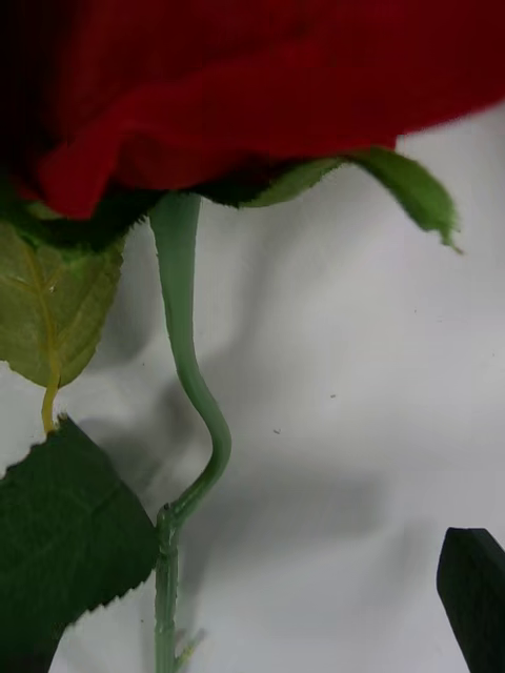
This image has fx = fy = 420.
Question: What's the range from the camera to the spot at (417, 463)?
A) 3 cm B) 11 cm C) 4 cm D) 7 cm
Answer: B) 11 cm

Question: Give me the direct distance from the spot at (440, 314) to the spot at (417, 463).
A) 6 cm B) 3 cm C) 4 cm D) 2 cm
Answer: C) 4 cm

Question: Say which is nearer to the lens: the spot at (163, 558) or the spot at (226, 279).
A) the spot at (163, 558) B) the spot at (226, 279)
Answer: B) the spot at (226, 279)

